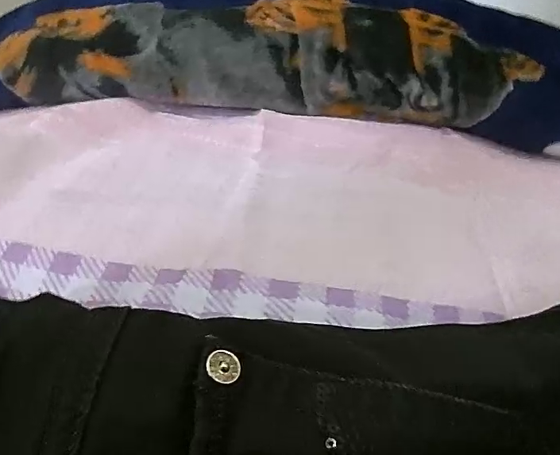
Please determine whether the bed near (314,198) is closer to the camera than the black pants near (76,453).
no
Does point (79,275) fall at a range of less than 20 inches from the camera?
yes
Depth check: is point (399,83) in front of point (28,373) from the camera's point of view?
no
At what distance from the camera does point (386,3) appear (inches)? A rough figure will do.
14 inches
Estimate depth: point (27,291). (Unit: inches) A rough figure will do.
8 inches
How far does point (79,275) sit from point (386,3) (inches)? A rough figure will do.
12 inches
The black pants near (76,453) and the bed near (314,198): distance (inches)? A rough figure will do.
8 inches
